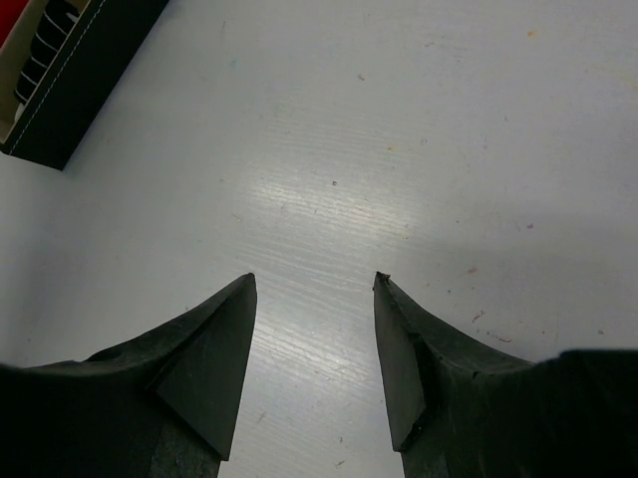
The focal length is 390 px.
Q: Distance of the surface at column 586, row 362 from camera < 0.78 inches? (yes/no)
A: no
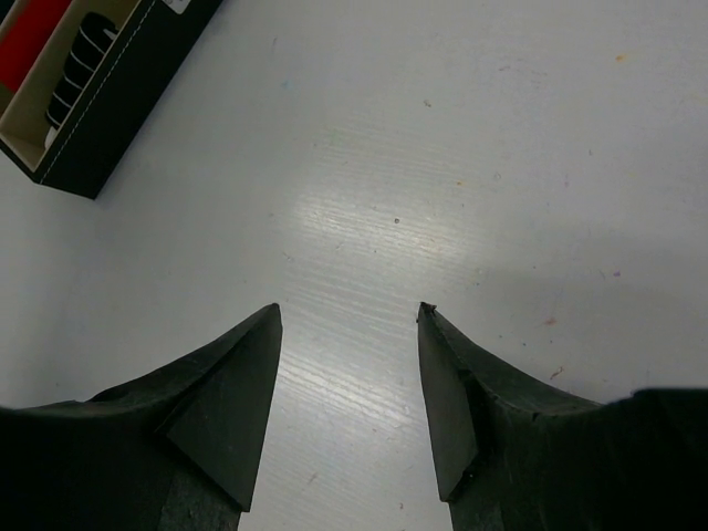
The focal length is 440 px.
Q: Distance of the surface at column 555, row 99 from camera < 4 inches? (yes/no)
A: no
